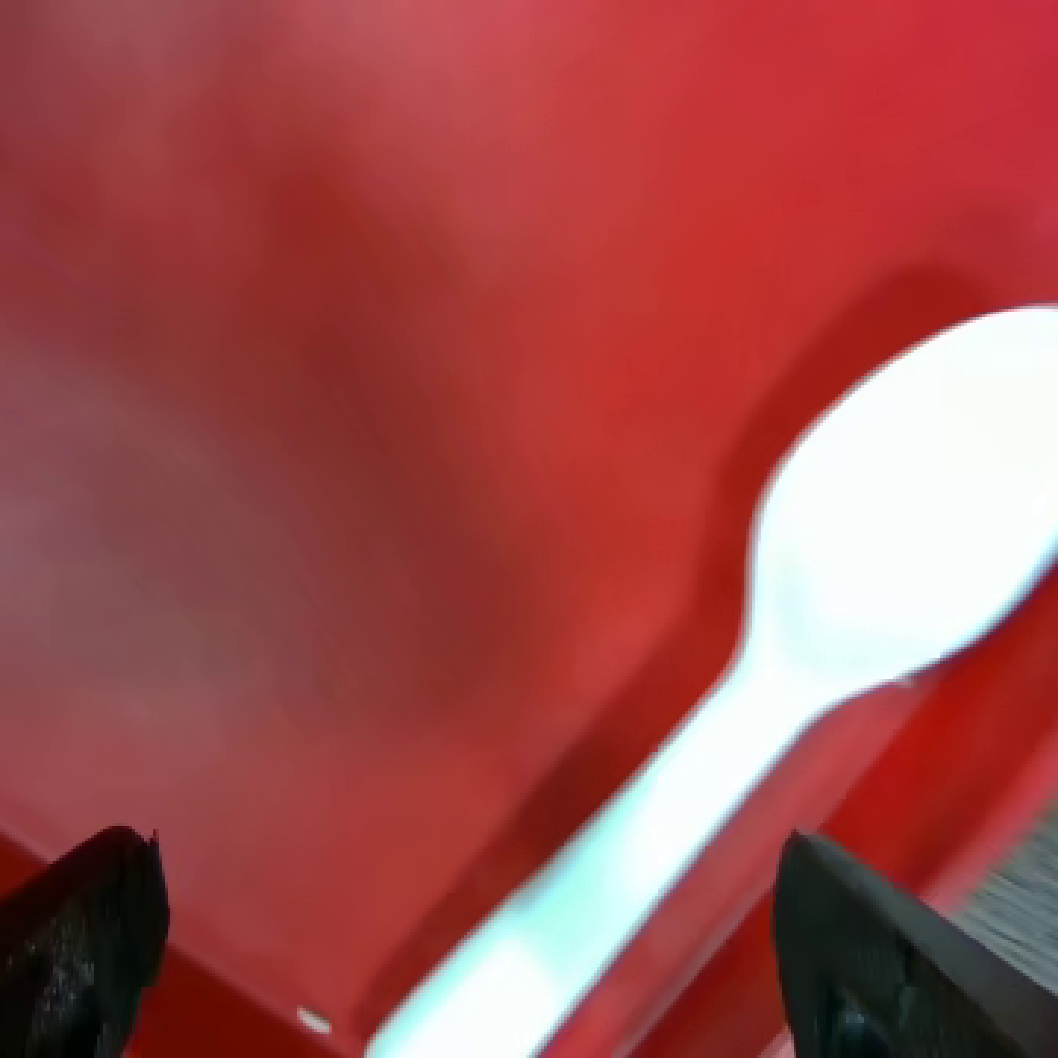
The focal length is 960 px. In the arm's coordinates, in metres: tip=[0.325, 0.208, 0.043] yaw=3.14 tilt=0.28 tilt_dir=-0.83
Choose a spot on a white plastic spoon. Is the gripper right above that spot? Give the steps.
White plastic spoon: at (944, 480)
Going straight down, the gripper lands at: (529, 677)
Error right in the image ≈ 0.052 m
Error up in the image ≈ 0.035 m
Image right, in the arm's axes = (cos(yaw), sin(yaw)) = (cos(3.14), sin(3.14)) = (-1.000, 0.002)
Image up, in the arm's axes = (-sin(yaw), cos(yaw)) = (-0.002, -1.000)
Move = error right * image right + error up * image up = 0.052 * (-1.000, 0.002) + 0.035 * (-0.002, -1.000) = (-0.052, -0.035) m
Goal = tip + move = (0.325, 0.208) + (-0.052, -0.035) = (0.273, 0.173) m
Length of the move = sqrt((-0.052)^2 + (-0.035)^2) = 0.063 m
Lined up (within 0.02 m)? 0.063 >= 0.02, so no
